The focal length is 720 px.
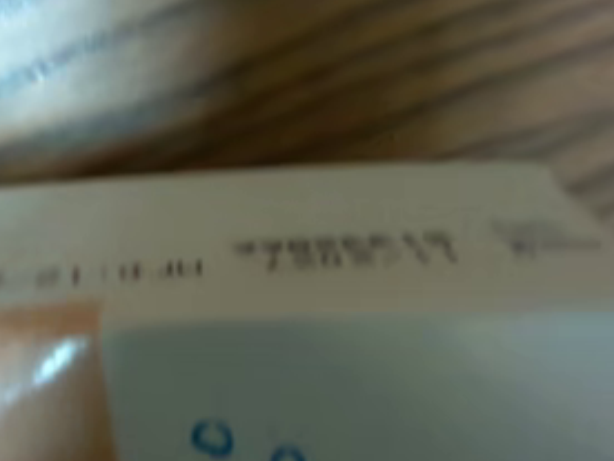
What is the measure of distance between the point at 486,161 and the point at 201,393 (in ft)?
0.225

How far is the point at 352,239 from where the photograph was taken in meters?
0.067

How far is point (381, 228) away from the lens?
70 millimetres

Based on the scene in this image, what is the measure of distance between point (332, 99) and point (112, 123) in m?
0.031

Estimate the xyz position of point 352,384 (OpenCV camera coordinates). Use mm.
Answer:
(3, 11, 55)

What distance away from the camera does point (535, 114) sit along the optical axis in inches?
4.26

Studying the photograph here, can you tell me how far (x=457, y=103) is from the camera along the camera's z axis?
106 millimetres

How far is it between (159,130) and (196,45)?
0.013 m

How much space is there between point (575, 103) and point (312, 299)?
6.9cm

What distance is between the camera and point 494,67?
0.344ft

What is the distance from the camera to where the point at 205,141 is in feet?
0.333

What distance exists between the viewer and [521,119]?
4.25 inches

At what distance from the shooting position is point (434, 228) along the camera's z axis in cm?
7.0

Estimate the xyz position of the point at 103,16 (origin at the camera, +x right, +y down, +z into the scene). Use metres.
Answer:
(-0.027, -0.029, 0.093)

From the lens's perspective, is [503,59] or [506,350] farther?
[503,59]

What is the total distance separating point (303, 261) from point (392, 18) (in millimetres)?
50

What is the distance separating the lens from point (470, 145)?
10.8 cm

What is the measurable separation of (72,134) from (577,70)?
0.072 metres

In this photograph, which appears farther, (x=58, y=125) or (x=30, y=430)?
(x=58, y=125)

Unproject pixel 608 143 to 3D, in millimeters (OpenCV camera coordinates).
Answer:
(43, -13, 112)
